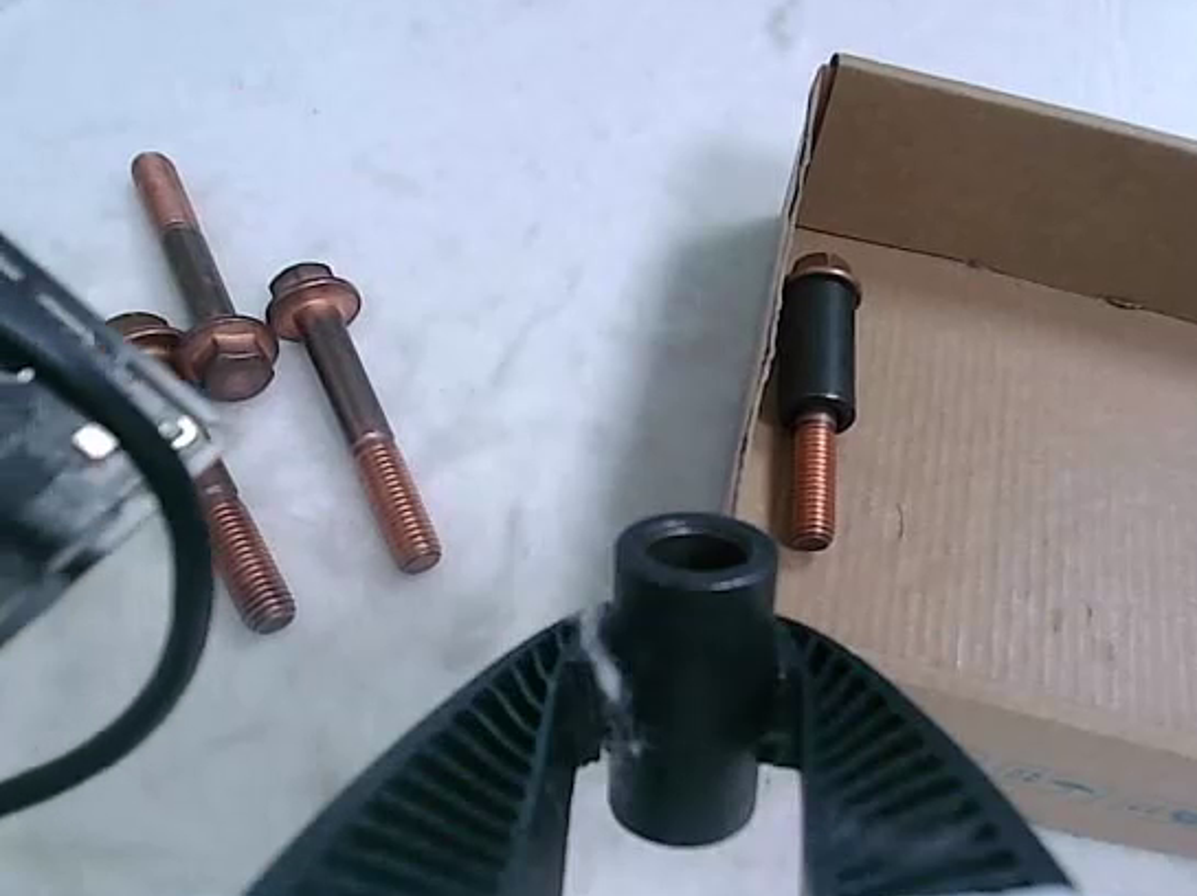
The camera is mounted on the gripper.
Seen from the camera, the cardboard box lies at a depth of 24.2 cm.
The longest visible dimension of the black sleeve is 4.1 cm.
Width-wise, the black sleeve comes in at 2.2 cm.
Relative to the camera, the black sleeve sits at a depth of 11.3 cm.
